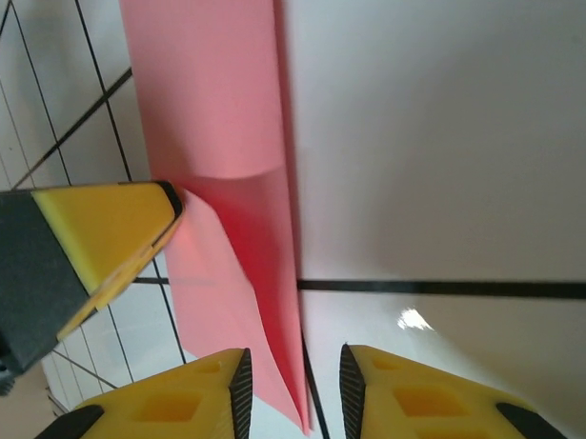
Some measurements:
Farther one, pixel (550, 204) or pixel (29, 341)? Tell me briefly. For pixel (550, 204) versus pixel (29, 341), the deeper object is pixel (29, 341).
At what distance from the camera does pixel (147, 134) appear? Tell me briefly. The depth of pixel (147, 134) is 173 mm.
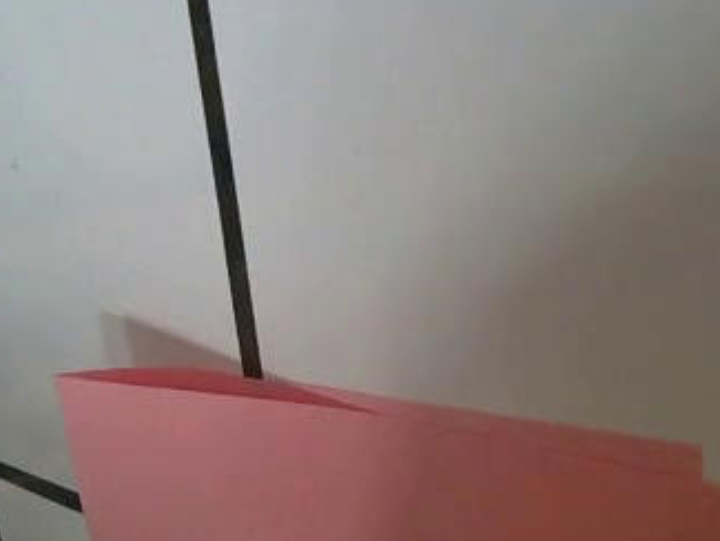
Farther one, pixel (484, 373) or pixel (222, 94)? Tell me briefly. For pixel (484, 373) versus pixel (222, 94), the deeper object is pixel (222, 94).
At what distance from the camera does pixel (158, 220) appear? Tell me briefly. The depth of pixel (158, 220) is 116 mm.
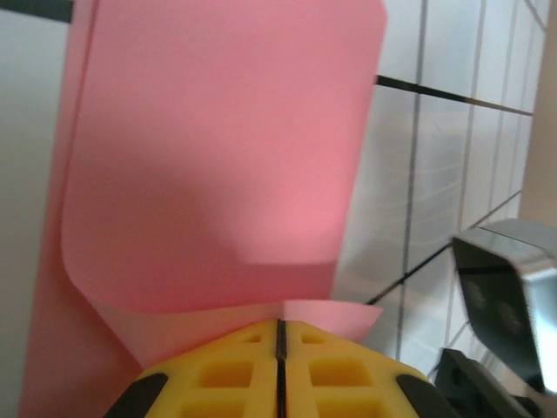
Farther one, pixel (455, 316) or pixel (439, 77)? Tell me briefly. For pixel (455, 316) versus pixel (439, 77), the deeper object is pixel (455, 316).
At what distance from the camera does pixel (520, 185) appear? Tell me briefly. The depth of pixel (520, 185) is 457 mm.
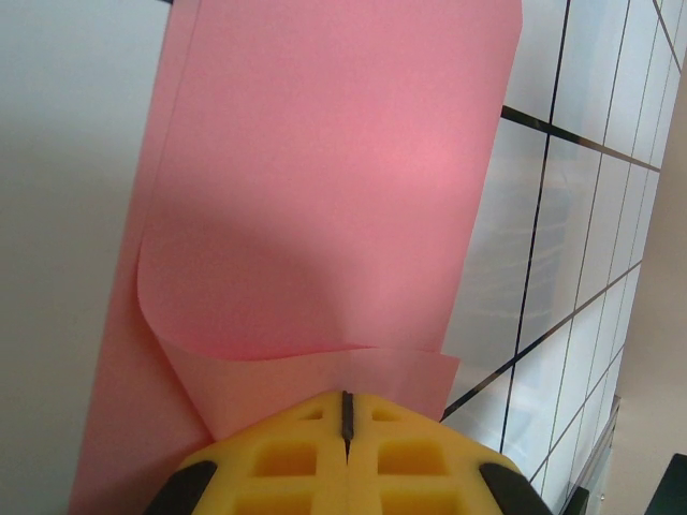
Farther one, pixel (552, 73) or pixel (601, 494)? Tell me briefly. For pixel (552, 73) versus pixel (601, 494), the deeper object is pixel (601, 494).
At what distance from the camera does pixel (487, 371) appear? Tell me briefly. The depth of pixel (487, 371) is 167 mm.
